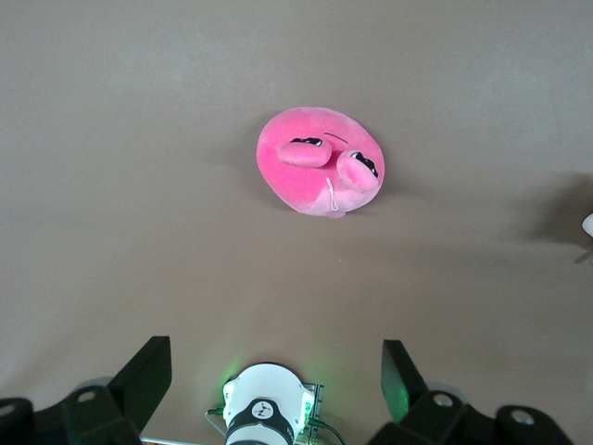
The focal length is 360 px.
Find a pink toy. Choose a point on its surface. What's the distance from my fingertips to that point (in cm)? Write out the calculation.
Where the fingertips would meet: pixel (276, 362), depth: about 16.4 cm
Pink toy: pixel (320, 161), depth: about 40.7 cm
Forward = object depth - fingertip depth = 40.7 - 16.4 = 24.3 cm
Right of the fingertips: about 3.4 cm
Down from the fingertips: about -13.5 cm
Distance = sqrt(forward^2 + right^2 + down^2) = sqrt(24.3^2 + 3.4^2 + (-13.5)^2) = 28.0 cm
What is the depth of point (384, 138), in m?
0.560
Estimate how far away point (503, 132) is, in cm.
54.4
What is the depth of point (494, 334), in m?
0.640
